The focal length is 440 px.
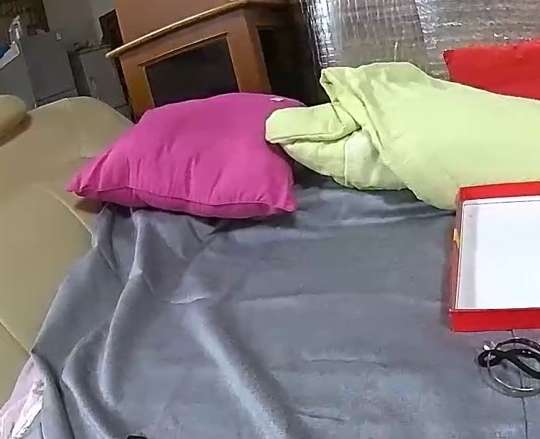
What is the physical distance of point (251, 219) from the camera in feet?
2.625

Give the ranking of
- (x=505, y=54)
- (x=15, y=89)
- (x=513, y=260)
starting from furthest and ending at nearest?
(x=15, y=89), (x=505, y=54), (x=513, y=260)

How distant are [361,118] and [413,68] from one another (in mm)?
208

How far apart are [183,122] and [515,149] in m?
0.557

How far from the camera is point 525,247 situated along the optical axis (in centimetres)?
47.8

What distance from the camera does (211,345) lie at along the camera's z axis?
1.560 ft

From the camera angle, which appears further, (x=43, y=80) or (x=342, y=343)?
(x=43, y=80)

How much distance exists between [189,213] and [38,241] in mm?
273

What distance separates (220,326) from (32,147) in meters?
0.661

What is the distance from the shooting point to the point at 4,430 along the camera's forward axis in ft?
1.522

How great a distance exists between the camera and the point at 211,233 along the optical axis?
0.780 m

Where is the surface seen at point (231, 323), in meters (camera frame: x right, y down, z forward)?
(-0.047, 0.122, 0.513)

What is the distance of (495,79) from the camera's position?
0.979m

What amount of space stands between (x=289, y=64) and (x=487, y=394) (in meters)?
1.095

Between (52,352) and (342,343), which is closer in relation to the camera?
(342,343)

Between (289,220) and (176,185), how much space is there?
20.3 cm

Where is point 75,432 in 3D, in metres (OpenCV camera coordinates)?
(-0.224, 0.217, 0.412)

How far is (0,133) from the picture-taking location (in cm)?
81.4

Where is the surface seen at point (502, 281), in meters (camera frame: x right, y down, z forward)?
(0.257, 0.062, 0.438)

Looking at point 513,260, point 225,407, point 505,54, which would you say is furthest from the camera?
point 505,54

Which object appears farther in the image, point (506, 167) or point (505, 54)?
point (505, 54)

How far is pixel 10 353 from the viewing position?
55.1 cm

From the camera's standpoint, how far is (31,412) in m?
0.486
